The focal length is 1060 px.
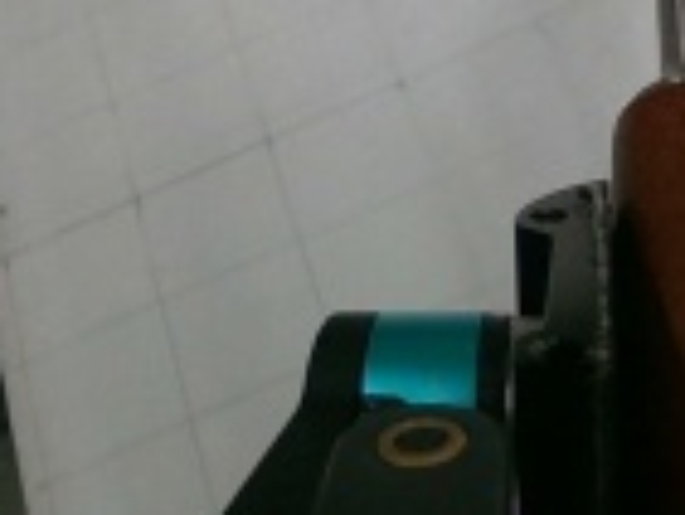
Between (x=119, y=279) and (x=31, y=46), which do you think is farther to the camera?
(x=31, y=46)

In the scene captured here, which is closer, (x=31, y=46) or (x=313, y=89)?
(x=313, y=89)

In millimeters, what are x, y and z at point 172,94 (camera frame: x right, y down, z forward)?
(-27, -28, 190)

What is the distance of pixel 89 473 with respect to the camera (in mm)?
170

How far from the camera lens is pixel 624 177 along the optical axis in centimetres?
9.2

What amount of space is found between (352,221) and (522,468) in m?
0.10

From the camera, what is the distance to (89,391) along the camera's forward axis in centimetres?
17.5

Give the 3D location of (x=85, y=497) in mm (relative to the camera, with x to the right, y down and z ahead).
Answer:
(-36, 35, 169)

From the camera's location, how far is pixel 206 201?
0.18 meters

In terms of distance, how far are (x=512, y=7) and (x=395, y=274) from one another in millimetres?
49

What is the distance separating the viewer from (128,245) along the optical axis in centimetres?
18.2

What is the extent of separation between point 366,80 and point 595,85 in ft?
0.12

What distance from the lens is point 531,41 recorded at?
169mm

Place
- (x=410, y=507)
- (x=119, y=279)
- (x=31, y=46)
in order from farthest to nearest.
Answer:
1. (x=31, y=46)
2. (x=119, y=279)
3. (x=410, y=507)

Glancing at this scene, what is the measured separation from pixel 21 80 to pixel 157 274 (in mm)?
49

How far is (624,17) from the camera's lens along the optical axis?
6.50 inches

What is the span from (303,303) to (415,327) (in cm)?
9.0

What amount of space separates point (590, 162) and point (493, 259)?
0.02 m

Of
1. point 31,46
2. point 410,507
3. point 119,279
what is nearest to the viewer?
point 410,507

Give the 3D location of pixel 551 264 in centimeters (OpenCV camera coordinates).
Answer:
(1.6, 0.1, 7.8)

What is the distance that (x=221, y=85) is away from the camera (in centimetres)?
18.7

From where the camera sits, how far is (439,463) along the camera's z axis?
62mm
